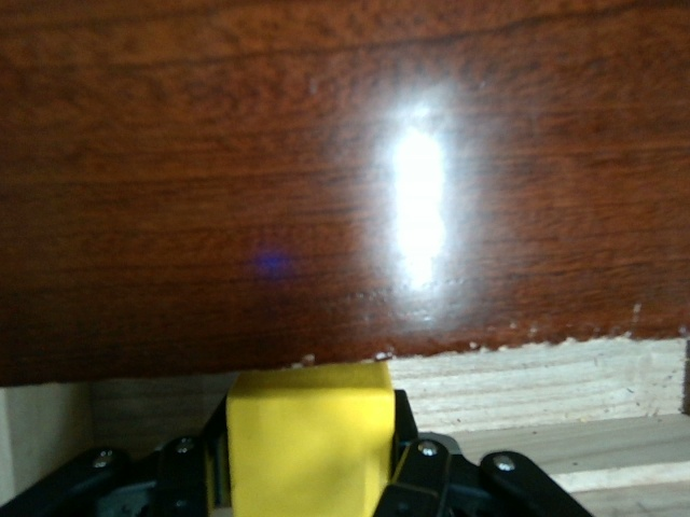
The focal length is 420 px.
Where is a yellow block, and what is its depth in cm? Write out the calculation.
Location: (308, 435)
Edge pixels: (228, 439), (391, 439)
Apparent size = 391 - 228 = 163 px
True size: about 4.9 cm
Distance = focal length * true size / apparent size = 420 * 4.9 / 163 = 12.6 cm
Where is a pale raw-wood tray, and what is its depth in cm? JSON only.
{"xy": [561, 378], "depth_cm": 20.9}
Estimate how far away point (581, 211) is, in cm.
11.1
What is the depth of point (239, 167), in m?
0.10
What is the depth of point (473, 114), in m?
0.11
